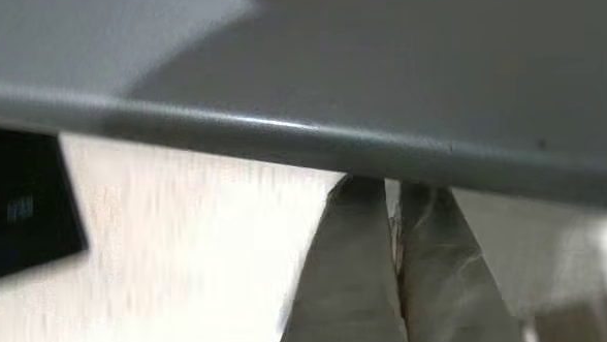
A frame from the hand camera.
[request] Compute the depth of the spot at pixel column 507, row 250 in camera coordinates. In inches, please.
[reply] 13.9
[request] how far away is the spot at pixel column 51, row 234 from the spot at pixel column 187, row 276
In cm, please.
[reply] 9.7
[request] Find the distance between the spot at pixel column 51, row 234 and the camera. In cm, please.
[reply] 43.3
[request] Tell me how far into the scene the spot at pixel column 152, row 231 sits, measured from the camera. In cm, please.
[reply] 41.6
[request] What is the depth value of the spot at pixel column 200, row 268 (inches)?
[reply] 16.0
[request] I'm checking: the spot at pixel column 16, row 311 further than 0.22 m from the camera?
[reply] Yes.
